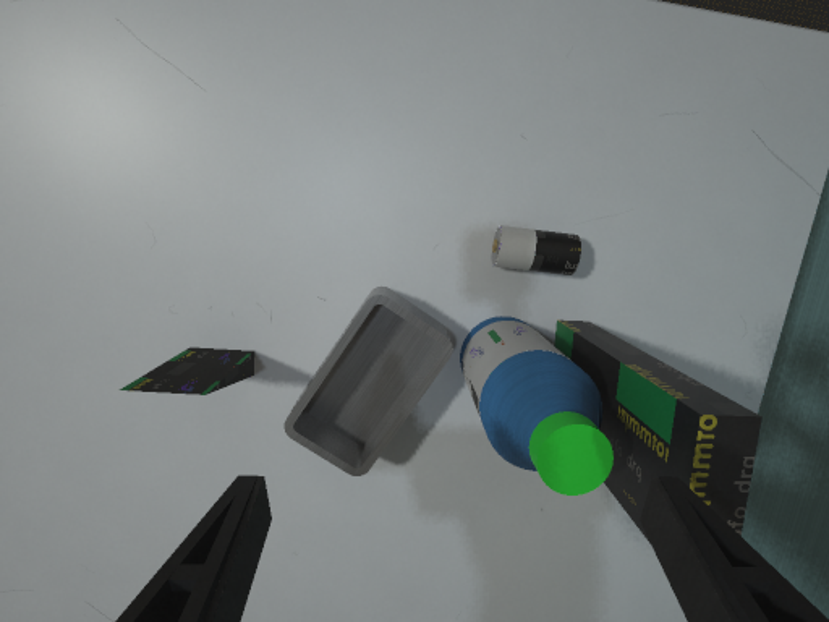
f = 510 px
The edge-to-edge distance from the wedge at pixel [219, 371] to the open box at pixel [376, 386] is 3.3 centimeters.
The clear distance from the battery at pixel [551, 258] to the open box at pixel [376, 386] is 5.0 centimeters.
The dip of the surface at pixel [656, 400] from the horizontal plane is 90 deg.
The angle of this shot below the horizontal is 80 deg.
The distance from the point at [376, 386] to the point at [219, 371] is 10.1 centimeters.
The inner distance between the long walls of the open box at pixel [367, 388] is 5.0 centimeters.
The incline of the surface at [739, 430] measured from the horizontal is 0 deg.
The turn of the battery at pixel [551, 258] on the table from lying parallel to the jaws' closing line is 7 deg.
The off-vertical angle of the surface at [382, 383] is 90 deg.
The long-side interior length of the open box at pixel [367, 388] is 9.5 centimeters.
